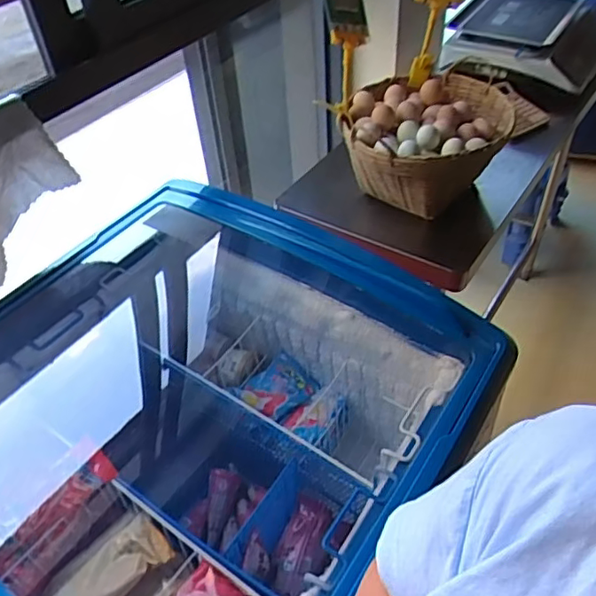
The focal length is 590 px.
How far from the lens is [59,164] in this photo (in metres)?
0.930

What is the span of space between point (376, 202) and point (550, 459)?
862 mm

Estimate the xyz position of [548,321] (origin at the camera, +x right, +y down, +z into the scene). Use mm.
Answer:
(762, 71, 1797)

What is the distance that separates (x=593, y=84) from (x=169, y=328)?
1053mm

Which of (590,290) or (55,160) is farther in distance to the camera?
(590,290)

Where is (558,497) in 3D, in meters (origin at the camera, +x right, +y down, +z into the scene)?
(0.110, 0.085, 0.250)

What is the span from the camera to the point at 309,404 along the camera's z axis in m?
1.061

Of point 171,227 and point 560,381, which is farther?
point 560,381

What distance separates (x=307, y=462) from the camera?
37.02 inches

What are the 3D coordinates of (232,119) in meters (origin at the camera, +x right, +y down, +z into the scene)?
(-0.200, -0.547, 1.809)

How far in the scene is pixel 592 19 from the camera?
52.05 inches

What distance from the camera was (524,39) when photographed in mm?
1227

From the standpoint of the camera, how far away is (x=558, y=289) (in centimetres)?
185.0

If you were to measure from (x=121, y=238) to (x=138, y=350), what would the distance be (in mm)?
265

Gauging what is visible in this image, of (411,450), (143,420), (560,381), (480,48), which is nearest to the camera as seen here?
(411,450)

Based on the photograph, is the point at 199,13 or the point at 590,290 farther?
the point at 590,290

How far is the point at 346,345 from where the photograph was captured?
37.63 inches

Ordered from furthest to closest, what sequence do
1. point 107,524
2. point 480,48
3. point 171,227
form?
point 480,48 → point 171,227 → point 107,524

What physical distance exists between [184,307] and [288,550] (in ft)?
1.808

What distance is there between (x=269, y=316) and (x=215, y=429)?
0.230 m

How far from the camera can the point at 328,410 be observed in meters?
1.080

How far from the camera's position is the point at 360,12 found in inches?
37.00

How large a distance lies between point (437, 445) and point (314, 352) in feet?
1.133
